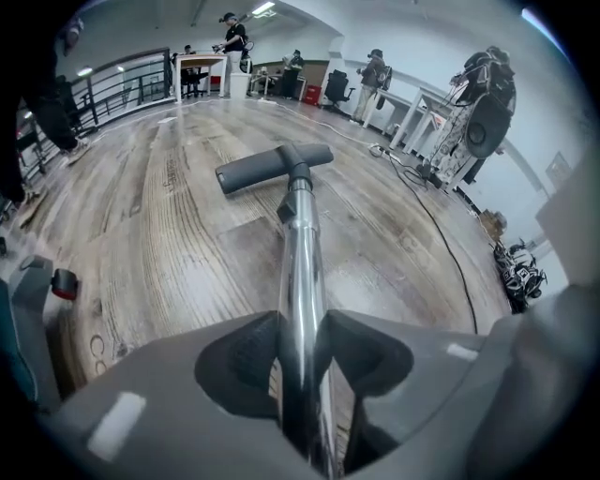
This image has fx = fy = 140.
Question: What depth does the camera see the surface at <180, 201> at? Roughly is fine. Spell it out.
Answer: twenty-one centimetres

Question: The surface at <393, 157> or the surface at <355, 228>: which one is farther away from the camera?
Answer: the surface at <393, 157>

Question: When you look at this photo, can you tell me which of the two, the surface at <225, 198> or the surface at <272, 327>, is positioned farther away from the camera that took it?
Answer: the surface at <225, 198>

